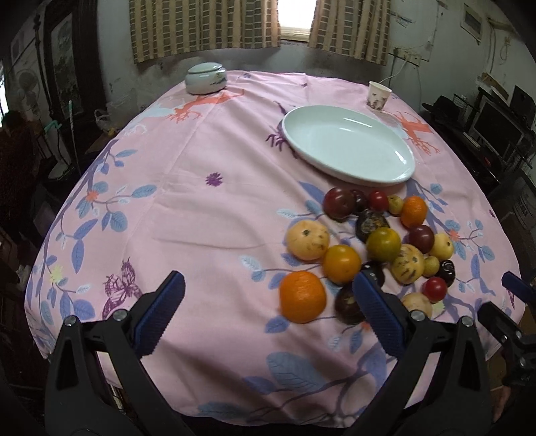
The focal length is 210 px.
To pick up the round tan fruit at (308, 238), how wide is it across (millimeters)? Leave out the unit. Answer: 45
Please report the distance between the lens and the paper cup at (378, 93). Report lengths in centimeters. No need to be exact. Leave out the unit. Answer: 45
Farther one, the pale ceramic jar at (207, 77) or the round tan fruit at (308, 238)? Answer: pale ceramic jar
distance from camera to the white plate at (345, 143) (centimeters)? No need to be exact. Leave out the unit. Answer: 36
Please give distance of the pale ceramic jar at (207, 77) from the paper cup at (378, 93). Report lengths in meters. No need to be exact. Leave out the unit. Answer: 0.50
